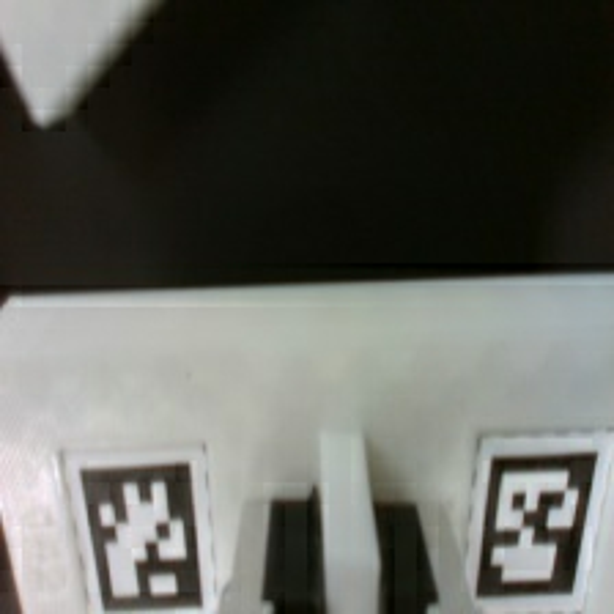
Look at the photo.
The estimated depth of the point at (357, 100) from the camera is 10.1 centimeters.
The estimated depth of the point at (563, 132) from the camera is 10.3 centimeters.
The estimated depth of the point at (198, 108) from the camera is 10.2 centimeters.
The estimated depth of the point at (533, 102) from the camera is 10.1 centimeters.
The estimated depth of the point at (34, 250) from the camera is 11.0 centimeters.
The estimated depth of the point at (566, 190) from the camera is 10.6 centimeters.
